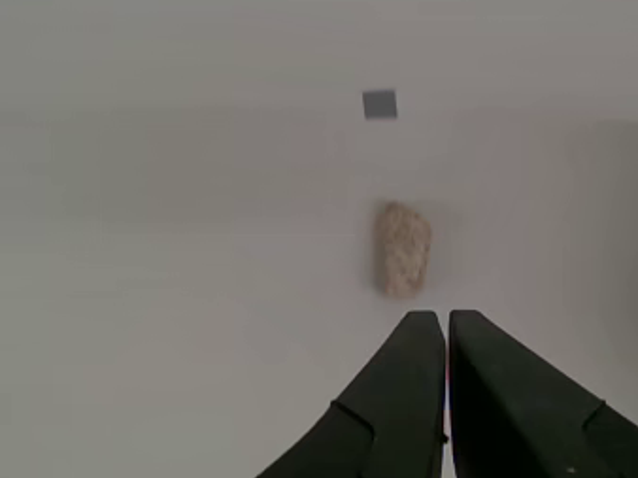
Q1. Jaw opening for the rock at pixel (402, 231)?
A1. 30 millimetres

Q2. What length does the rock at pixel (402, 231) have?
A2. 58 millimetres

